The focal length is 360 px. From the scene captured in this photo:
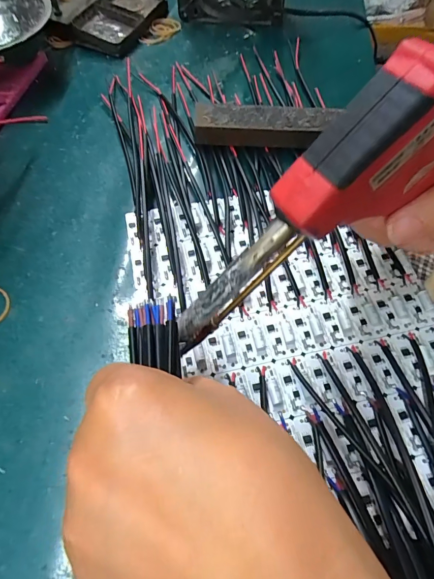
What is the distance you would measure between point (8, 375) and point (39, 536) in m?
0.09

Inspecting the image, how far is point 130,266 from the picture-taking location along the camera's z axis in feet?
0.85

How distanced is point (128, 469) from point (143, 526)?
1.7 centimetres

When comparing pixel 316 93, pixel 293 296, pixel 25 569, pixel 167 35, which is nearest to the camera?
pixel 25 569

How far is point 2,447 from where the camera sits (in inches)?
7.93

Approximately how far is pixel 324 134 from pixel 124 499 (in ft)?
0.51

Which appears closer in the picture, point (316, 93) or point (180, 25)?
point (316, 93)

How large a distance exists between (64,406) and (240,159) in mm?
234

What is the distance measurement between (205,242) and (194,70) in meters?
0.22

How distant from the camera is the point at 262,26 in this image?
0.42 m

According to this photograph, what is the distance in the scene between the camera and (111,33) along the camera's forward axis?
397 mm

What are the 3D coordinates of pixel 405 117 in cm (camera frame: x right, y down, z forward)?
(7.0, -6.4, 13.5)

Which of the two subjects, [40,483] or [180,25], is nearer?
[40,483]

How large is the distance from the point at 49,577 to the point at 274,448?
148 mm

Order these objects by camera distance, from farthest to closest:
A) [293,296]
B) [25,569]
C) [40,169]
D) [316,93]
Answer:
1. [316,93]
2. [40,169]
3. [293,296]
4. [25,569]

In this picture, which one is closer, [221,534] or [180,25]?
[221,534]

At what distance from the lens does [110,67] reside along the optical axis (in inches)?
14.92

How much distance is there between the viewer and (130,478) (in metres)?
0.11

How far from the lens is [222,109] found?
30.3 cm

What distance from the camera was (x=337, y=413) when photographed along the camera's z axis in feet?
0.70

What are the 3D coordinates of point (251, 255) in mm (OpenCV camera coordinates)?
(16, -16, 171)

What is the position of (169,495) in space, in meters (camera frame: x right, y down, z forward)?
(-0.015, 0.063, 0.109)

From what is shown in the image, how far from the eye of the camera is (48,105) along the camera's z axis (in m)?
0.36
